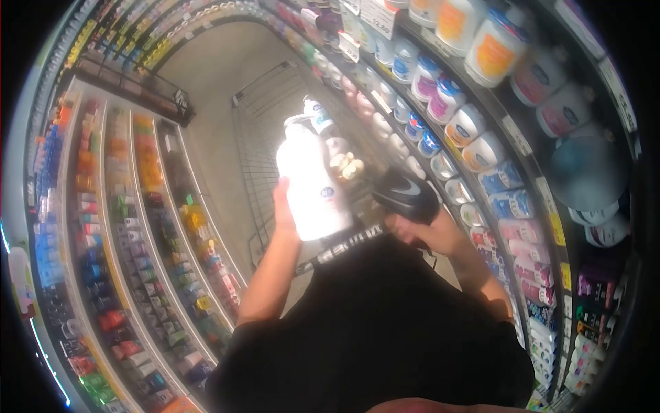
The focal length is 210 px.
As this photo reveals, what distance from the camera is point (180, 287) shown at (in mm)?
946

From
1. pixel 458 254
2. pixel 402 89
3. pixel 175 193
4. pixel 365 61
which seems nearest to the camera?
pixel 458 254

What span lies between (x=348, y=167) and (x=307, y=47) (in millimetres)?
1033

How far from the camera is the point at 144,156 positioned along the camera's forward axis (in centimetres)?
111.2

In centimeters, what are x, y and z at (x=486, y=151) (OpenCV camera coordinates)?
(44.8, -14.9, 44.1)

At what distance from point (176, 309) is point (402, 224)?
1126 mm

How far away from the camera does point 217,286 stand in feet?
4.106

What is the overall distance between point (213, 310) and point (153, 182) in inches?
37.59

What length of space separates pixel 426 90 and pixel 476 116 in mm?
199

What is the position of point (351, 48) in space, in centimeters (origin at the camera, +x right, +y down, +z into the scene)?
(11.4, -64.2, 69.1)

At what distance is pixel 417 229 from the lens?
0.304m

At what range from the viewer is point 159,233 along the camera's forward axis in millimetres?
976

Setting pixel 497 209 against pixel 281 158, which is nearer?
pixel 281 158

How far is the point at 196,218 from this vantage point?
4.477 feet

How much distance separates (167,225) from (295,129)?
1203 mm

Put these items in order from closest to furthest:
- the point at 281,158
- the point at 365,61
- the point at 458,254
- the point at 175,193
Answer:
the point at 458,254
the point at 281,158
the point at 365,61
the point at 175,193

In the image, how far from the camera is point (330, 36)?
823 mm

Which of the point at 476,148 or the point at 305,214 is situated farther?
the point at 476,148

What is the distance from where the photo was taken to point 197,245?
1.267m

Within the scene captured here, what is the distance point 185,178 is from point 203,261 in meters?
0.706

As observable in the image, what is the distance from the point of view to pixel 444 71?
0.377 m

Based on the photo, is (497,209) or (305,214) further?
(497,209)

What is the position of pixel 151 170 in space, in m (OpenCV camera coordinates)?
(-1.252, -0.250, 1.140)
